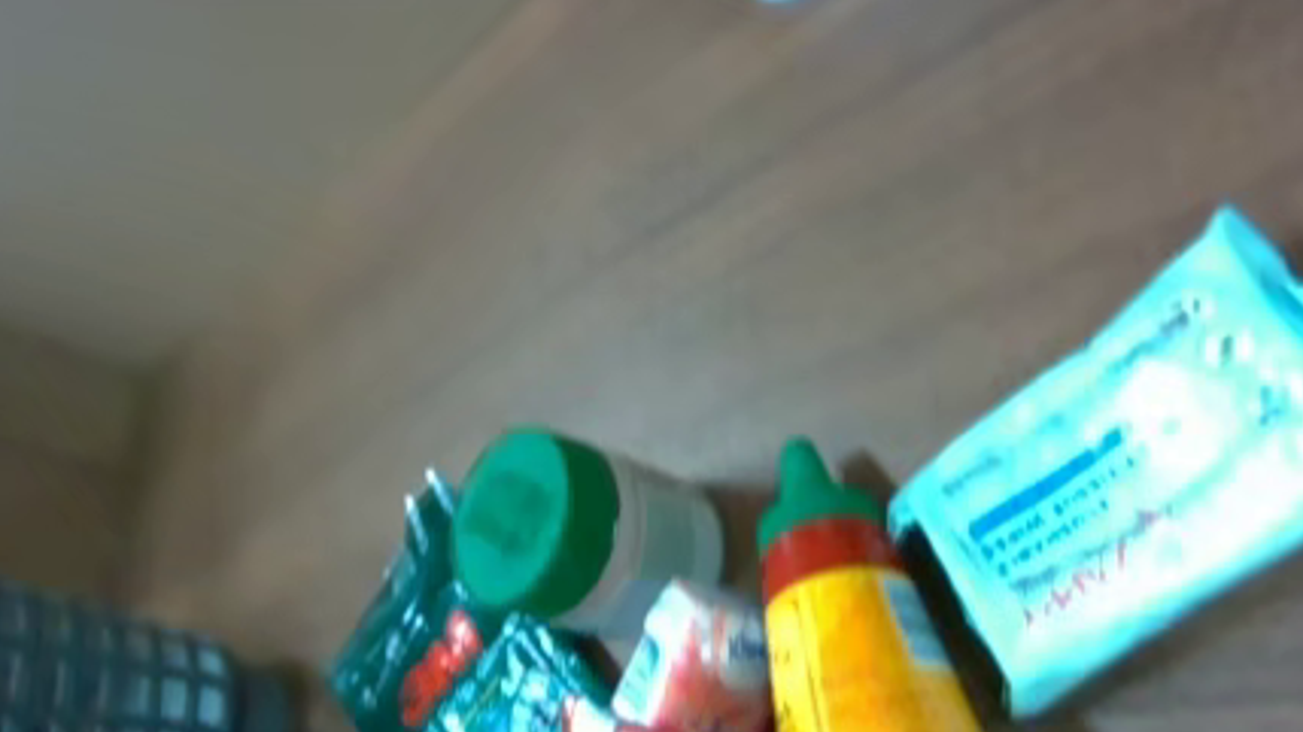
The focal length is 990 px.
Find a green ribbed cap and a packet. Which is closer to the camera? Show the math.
Green ribbed cap: at (812, 499), depth ≈ 30.6 cm
Packet: at (1237, 420), depth ≈ 23.2 cm
Comparison: 23.2 < 30.6
Closer to the camera: packet
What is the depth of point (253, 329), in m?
0.828
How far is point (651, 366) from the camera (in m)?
0.436
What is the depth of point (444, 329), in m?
0.582
